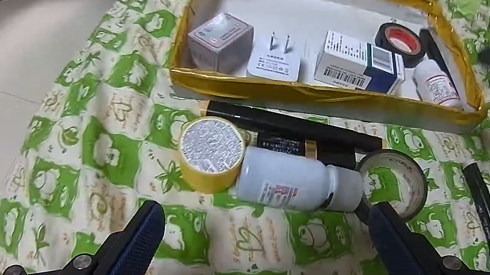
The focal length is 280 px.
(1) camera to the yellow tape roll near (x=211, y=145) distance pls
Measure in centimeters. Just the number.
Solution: 16.1
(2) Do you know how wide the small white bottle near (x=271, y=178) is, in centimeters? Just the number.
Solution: 3.2
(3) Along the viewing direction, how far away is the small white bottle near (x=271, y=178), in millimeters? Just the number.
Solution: 157
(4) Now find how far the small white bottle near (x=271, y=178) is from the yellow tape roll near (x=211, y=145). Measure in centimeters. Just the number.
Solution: 4.0
